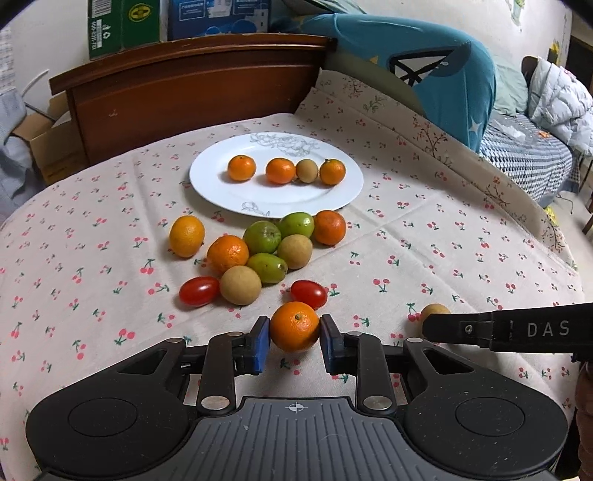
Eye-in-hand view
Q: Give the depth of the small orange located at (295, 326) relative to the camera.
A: It's roughly 0.136m from the lens.
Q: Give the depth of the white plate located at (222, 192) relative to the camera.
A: It's roughly 0.273m from the lens.
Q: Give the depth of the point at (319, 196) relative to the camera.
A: It's roughly 0.291m from the lens.
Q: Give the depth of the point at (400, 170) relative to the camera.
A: It's roughly 0.367m from the lens.
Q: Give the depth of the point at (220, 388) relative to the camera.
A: It's roughly 0.067m from the lens.
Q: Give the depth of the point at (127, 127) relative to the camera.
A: It's roughly 0.348m from the lens.
